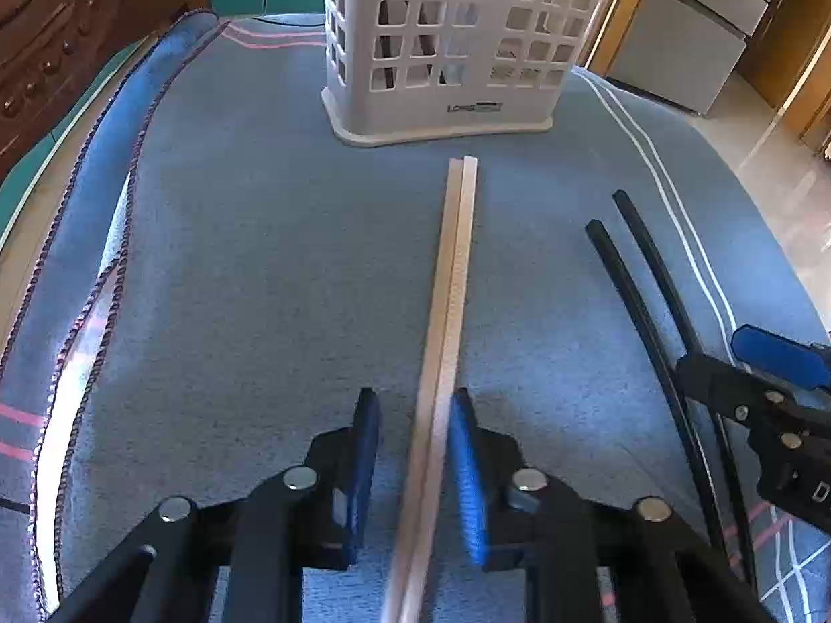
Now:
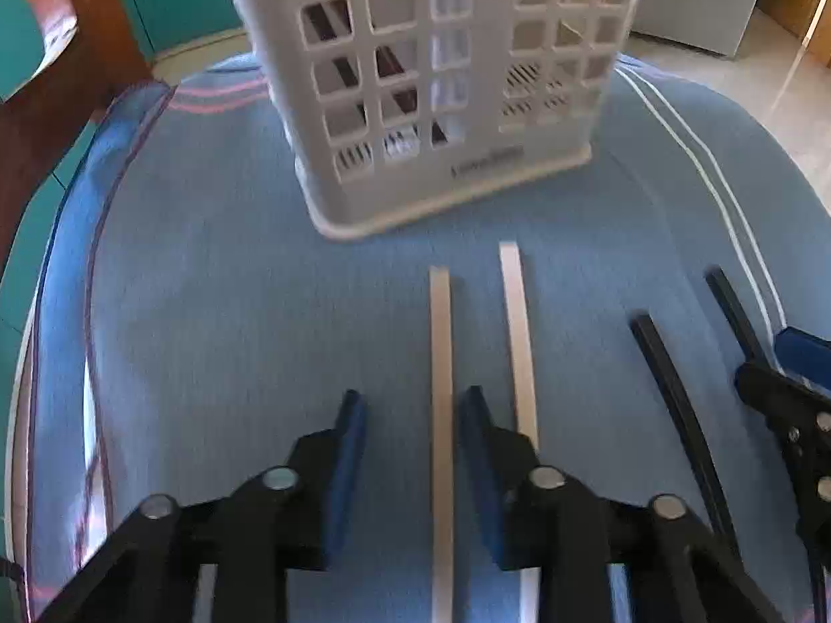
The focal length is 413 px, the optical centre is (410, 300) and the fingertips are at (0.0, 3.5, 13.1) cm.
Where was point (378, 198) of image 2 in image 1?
[391, 117]
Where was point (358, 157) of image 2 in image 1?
[388, 78]
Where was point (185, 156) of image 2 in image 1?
[230, 72]
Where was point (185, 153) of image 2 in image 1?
[230, 70]
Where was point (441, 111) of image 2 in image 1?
[450, 59]
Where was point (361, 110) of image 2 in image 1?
[399, 43]
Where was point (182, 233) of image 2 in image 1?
[223, 122]
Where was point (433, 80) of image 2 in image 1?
[449, 36]
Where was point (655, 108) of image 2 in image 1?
[608, 105]
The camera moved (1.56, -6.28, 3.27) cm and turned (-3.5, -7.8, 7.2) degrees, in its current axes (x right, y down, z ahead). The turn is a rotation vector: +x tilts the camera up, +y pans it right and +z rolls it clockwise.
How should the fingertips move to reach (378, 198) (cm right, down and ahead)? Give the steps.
In image 1: (391, 117)
Lens distortion: too large to triangulate
Depth by eye ~ 14.9 cm
Right of the camera = (x - centre x) * depth / focal length = (378 - 410) * 14.9 / 413 = -1.2 cm
Down from the camera = (y - centre y) * depth / focal length = (198 - 300) * 14.9 / 413 = -3.7 cm
From the fingertips = (right, down, depth) - fingertips = (-1.2, -3.7, 14.9) - (0.0, 3.5, 13.1) = (-1.2, -7.2, 1.8) cm
Between the fingers? no
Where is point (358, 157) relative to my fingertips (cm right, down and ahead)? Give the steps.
In image 1: (388, 78)
Lens distortion: too large to triangulate
Depth by eye ~ 12.8 cm
Right of the camera ~ -1.7 cm
Down from the camera ~ -4.7 cm
From the fingertips = (right, down, depth) - fingertips = (-1.7, -4.7, 12.8) - (0.0, 3.5, 13.1) = (-1.7, -8.2, -0.3) cm
Between the fingers? no
